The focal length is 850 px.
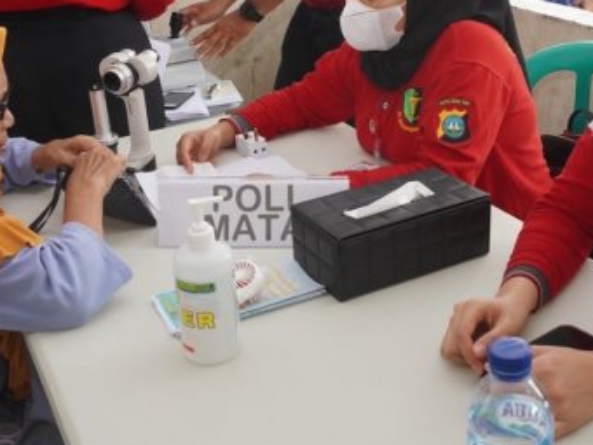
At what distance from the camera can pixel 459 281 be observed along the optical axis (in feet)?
4.24

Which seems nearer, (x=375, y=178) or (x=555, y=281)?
(x=555, y=281)

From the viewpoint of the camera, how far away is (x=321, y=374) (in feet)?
3.59

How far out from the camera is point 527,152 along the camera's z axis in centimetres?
174

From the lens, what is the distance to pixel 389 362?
3.62ft

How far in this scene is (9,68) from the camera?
218 cm

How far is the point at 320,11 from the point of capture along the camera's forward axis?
2708mm

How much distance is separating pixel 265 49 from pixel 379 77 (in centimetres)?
194

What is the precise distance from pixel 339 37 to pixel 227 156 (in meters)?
0.92

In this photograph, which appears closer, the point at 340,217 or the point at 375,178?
the point at 340,217

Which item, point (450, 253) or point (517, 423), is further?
point (450, 253)

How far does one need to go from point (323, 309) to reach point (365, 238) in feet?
0.39

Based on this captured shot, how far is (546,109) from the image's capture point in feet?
8.93

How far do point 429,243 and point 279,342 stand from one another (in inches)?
11.4

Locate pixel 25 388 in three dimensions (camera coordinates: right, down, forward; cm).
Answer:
(-44, 27, 146)

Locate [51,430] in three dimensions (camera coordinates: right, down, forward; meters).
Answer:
(-0.39, 0.33, 1.42)

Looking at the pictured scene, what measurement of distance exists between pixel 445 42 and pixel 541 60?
0.55m

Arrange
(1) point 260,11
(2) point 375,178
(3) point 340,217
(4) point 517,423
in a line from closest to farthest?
(4) point 517,423, (3) point 340,217, (2) point 375,178, (1) point 260,11

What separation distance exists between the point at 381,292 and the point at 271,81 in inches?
101

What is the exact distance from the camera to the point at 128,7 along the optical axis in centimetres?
229

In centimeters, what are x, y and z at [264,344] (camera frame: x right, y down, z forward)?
(-4, 16, 117)

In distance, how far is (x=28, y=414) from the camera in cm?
143

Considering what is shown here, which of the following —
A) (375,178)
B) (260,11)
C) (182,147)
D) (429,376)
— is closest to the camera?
(429,376)
